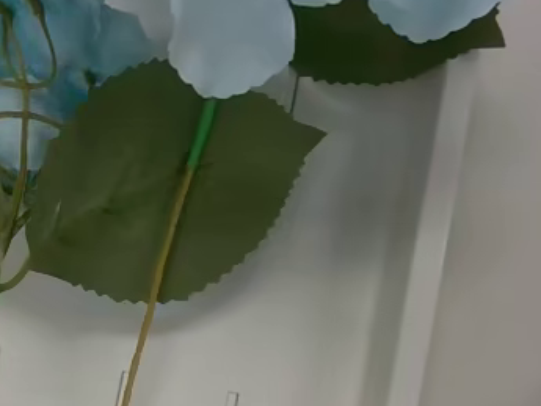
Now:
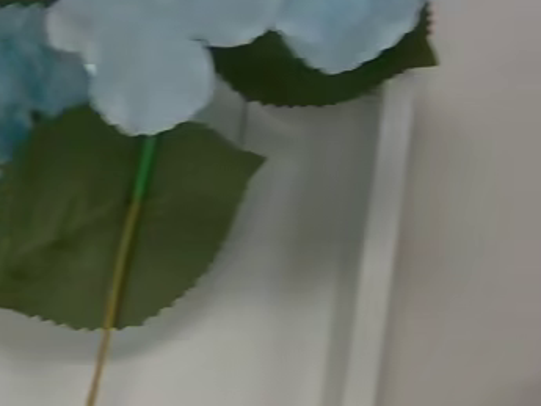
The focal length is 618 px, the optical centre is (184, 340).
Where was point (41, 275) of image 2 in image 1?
[89, 241]
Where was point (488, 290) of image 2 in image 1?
[536, 283]
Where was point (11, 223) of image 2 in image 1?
[65, 185]
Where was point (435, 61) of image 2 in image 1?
[501, 42]
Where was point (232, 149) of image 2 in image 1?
[292, 122]
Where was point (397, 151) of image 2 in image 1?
[458, 133]
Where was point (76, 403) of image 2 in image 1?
[111, 378]
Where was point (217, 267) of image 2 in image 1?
[262, 245]
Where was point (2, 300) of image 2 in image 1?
[49, 265]
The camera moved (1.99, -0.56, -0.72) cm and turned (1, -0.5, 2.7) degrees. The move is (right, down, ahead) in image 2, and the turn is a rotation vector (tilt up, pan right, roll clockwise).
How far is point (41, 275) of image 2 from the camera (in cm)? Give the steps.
Same point in image 1: (89, 241)
Lens distortion: small
Corrected for the turn = (89, 241) rotated by (-1, 0.5, -2.7) degrees = (90, 257)
Shift in x = 90 - 41 = 49 px
Pixels from centre = 90 - 184 = -94 px
Depth = (focal length * move right - pixels from centre * move ahead) / shift = (618 * 1.99 - (-94) * (-0.72)) / 49 = (1229.82 - 67.68) / 49 = 1162.14 / 49 = 23.7 cm
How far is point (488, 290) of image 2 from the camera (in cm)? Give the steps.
Same point in image 1: (536, 283)
Lens distortion: small
Corrected for the turn = (536, 283) rotated by (-1, 0.5, -2.7) degrees = (540, 277)
Shift in x = 540 - 488 = 52 px
Pixels from centre = 540 - 184 = 356 px
Depth = (focal length * move right - pixels from centre * move ahead) / shift = (618 * 1.99 - 356 * (-0.72)) / 52 = (1229.82 - (-256.32)) / 52 = 1486.14 / 52 = 28.6 cm
